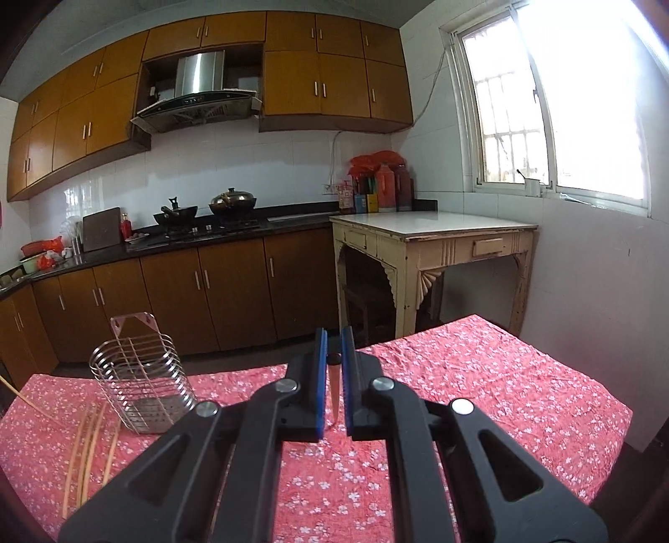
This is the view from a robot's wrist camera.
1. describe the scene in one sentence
A gripper points across a cloth-covered table in a kitchen with wooden cabinets, a stove and range hood, a worn table and a bright window.
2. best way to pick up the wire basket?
Grip it by the handle at the top.
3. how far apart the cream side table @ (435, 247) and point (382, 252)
About 18.3 cm.
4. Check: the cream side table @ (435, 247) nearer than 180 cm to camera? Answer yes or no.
yes
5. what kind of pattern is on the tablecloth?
It has a small white floral print on a pinkish-red background.
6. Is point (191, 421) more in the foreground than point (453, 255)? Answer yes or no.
yes
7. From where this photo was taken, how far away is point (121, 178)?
Depth: 134.3 cm.
